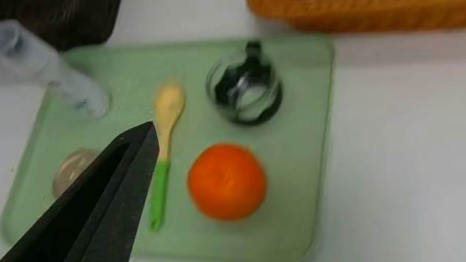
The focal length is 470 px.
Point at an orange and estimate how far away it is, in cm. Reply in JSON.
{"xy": [226, 180], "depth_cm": 42.0}
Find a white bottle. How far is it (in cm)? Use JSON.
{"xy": [16, 47], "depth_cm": 45.5}
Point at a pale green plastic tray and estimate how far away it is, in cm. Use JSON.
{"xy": [261, 242], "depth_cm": 45.9}
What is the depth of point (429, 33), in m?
0.50
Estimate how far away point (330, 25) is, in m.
0.51
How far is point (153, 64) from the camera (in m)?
0.58
